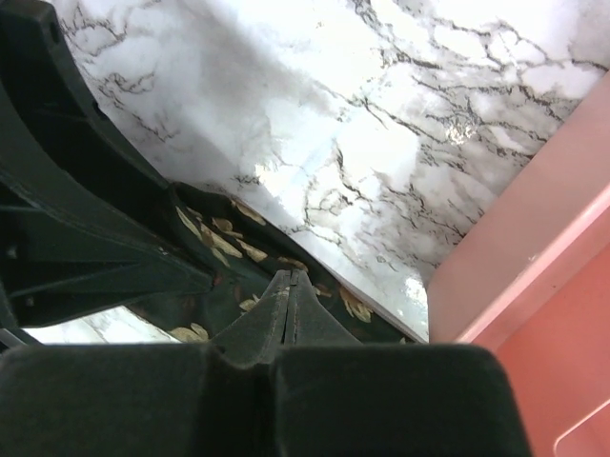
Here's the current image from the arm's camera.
- Quick check: how far is the surface at (409, 101) from the surface at (10, 190)? No need to be exact.
- 0.16 metres
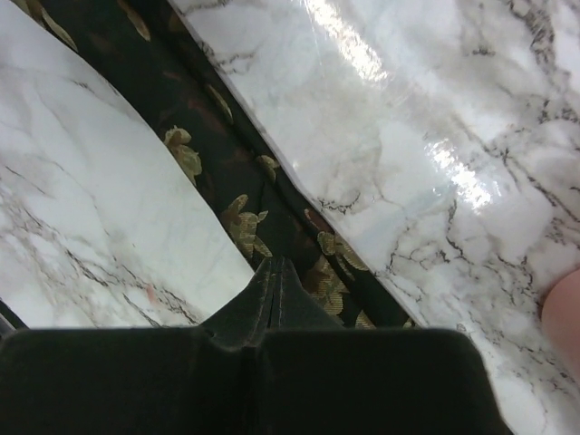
- Quick check: how far is the surface at (299, 179) from the surface at (309, 45)? No need to be exact.
- 0.06 metres
